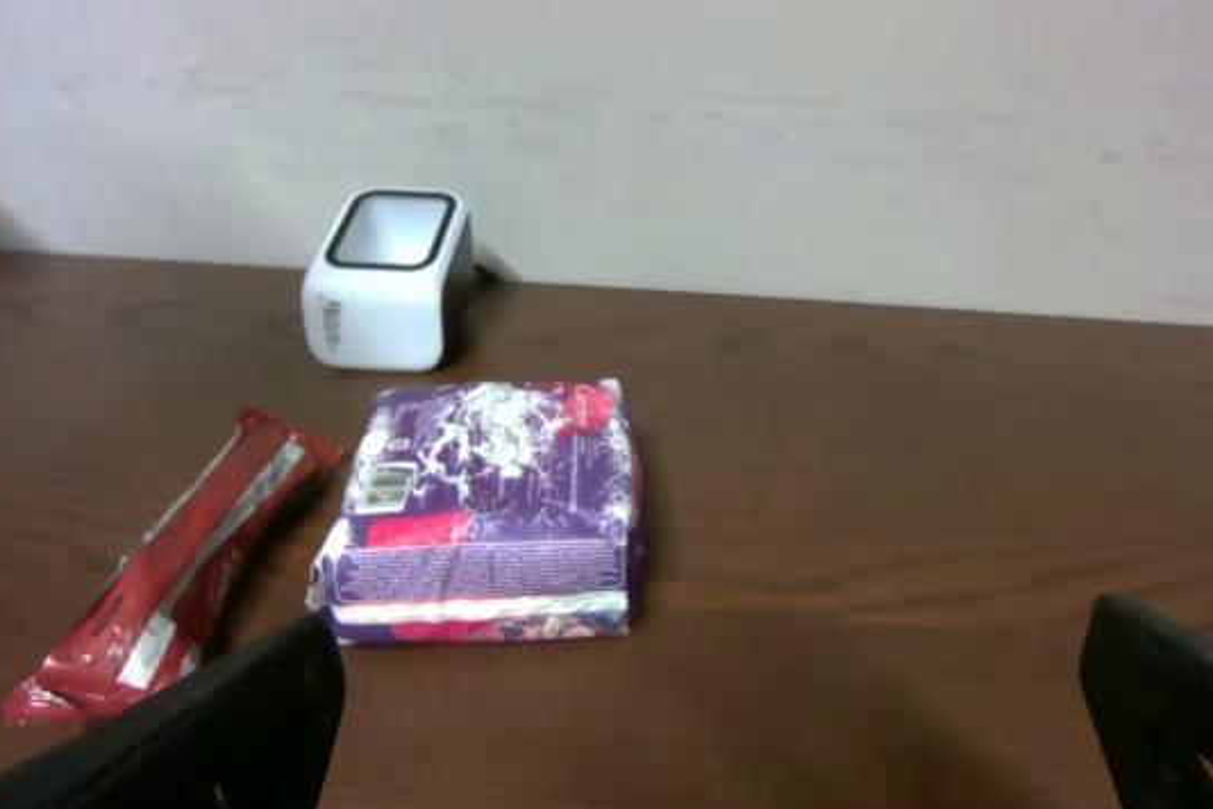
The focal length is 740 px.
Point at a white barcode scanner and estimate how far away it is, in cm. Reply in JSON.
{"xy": [389, 276], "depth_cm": 45.4}
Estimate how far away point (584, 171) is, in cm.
56.6
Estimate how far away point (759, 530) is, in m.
0.362
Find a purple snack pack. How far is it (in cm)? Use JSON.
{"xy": [484, 541], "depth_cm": 27.0}
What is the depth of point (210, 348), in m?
0.492
